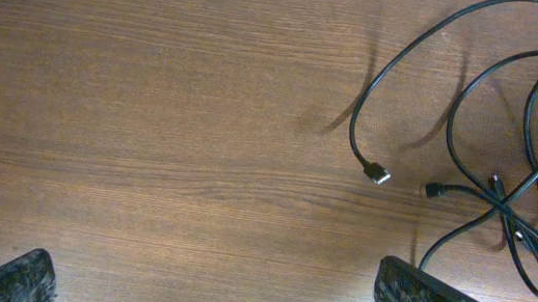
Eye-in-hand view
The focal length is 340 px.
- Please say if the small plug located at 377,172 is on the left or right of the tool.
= right
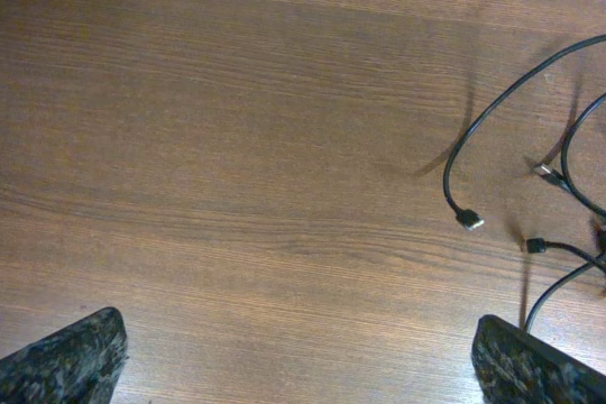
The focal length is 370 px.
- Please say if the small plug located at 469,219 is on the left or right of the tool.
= right
